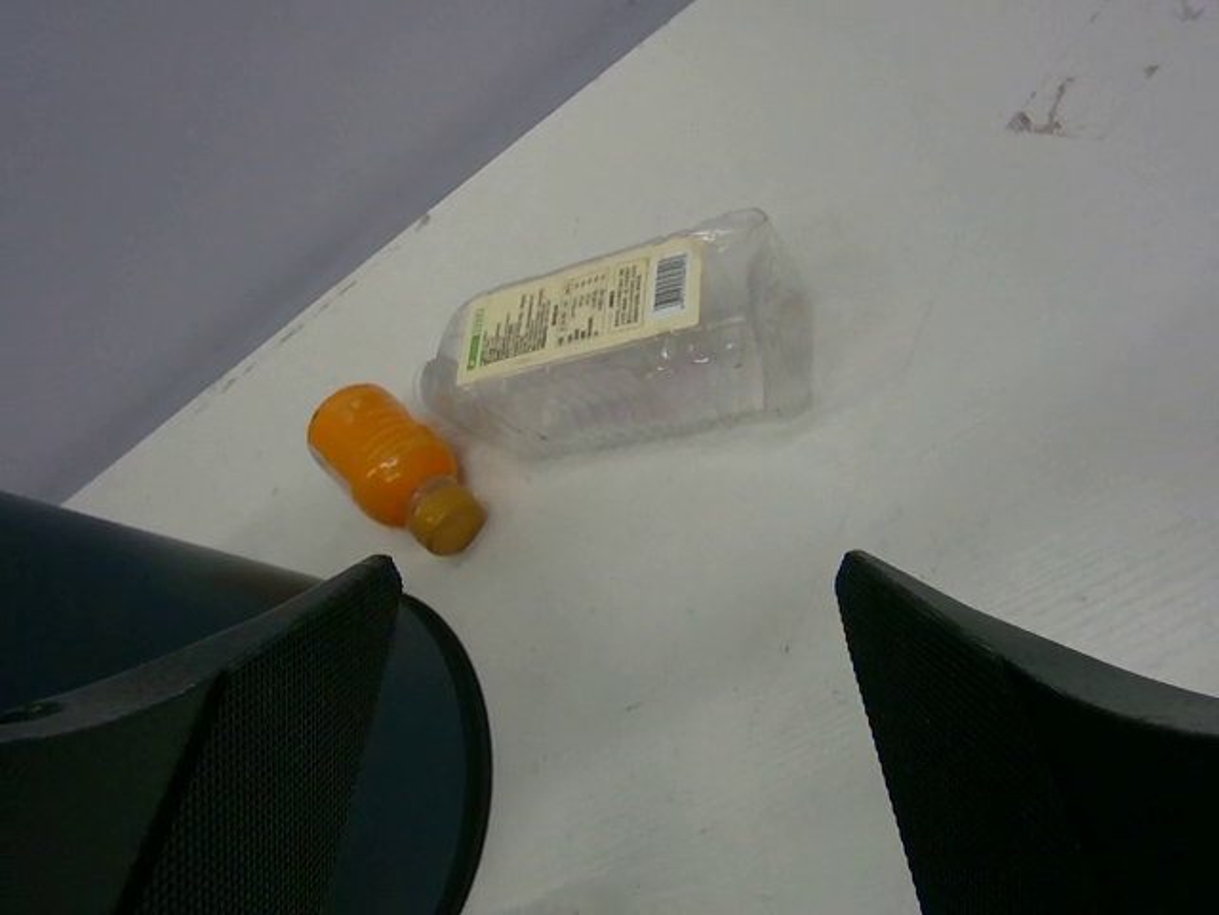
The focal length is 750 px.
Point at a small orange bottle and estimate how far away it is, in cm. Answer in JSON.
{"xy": [391, 462], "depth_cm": 42.6}
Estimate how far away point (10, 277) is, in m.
0.57
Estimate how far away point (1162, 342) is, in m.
0.30
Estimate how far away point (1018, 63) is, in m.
0.37
